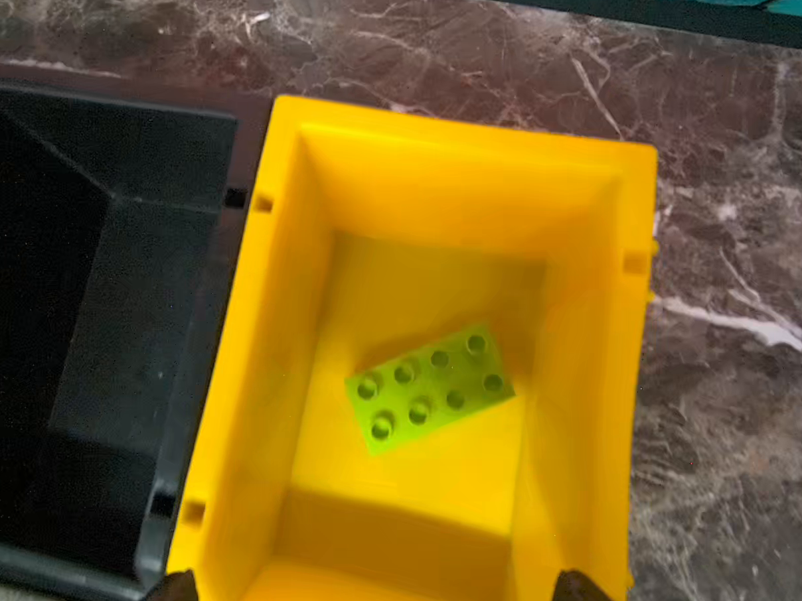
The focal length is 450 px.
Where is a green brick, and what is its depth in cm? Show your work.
Location: (444, 380)
Endpoints: (356, 418), (500, 359)
Size in the image = sqrt((500 - 356)^2 + (418 - 359)^2) = 156 px
True size ≈ 6.2 cm
Distance from the camera = focal length * true size / size in the image = 450 * 6.2 / 156 = 17.9 cm
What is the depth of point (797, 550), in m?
0.181
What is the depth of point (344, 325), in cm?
20.4
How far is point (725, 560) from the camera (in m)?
0.183
